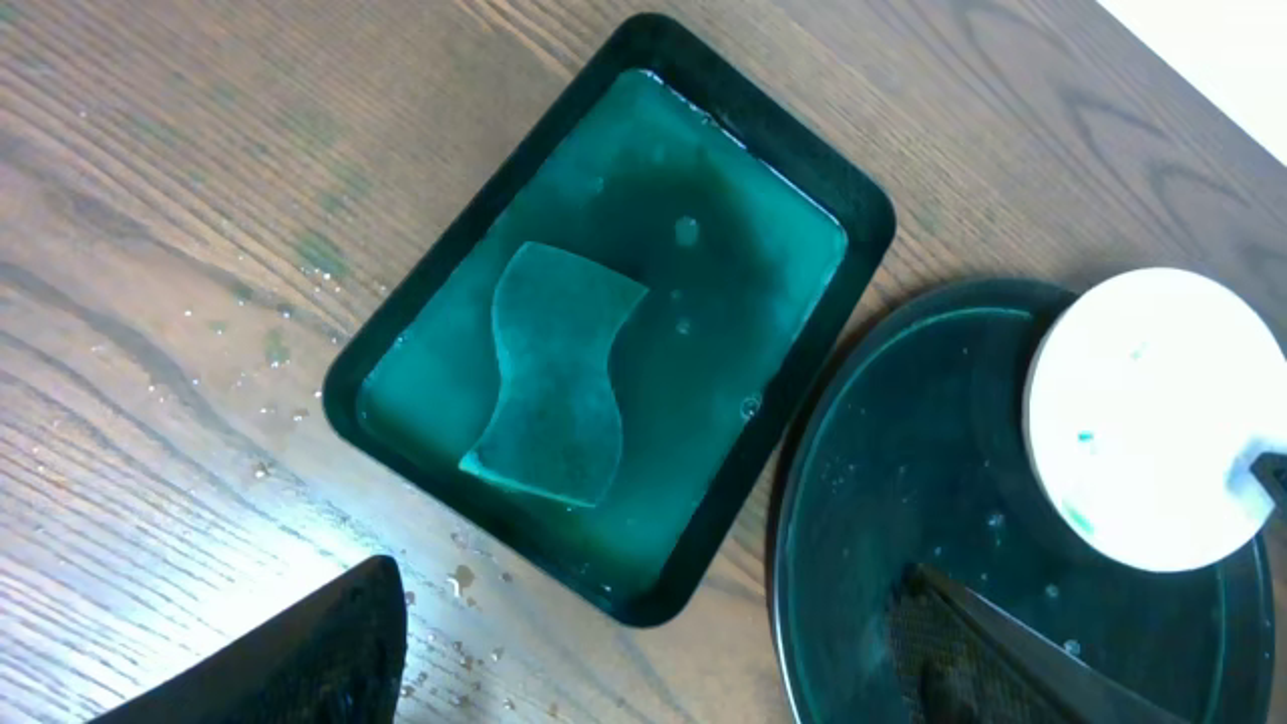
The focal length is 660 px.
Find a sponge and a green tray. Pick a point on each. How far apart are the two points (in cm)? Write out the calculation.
Sponge: pixel (547, 379), depth: about 33.0 cm
Green tray: pixel (360, 383), depth: about 30.5 cm
Gap across the image: about 8.4 cm
Depth gap = 33.0 - 30.5 = 2.5 cm
Distance = sqrt(gap across the image^2 + depth gap^2) = sqrt(8.4^2 + 2.5^2) = 8.8 cm
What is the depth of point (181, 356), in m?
0.289
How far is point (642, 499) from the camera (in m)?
0.335
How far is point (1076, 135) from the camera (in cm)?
46.7
